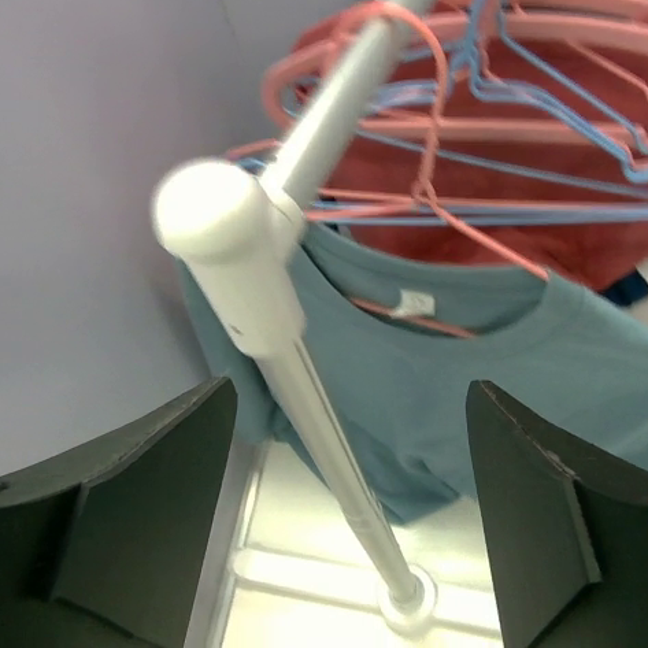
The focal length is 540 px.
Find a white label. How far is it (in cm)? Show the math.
Pixel: (417, 304)
Endpoints: (399, 303), (434, 303)
Apparent size = 434 - 399 = 35 px
True size ≈ 2.5 cm
Distance = focal length · true size / apparent size = 540 · 2.5 / 35 = 38.6 cm
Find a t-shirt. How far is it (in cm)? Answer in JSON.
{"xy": [606, 377], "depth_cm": 35.2}
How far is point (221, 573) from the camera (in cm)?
57.8
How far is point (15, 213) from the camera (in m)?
0.340
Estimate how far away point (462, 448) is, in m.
0.474
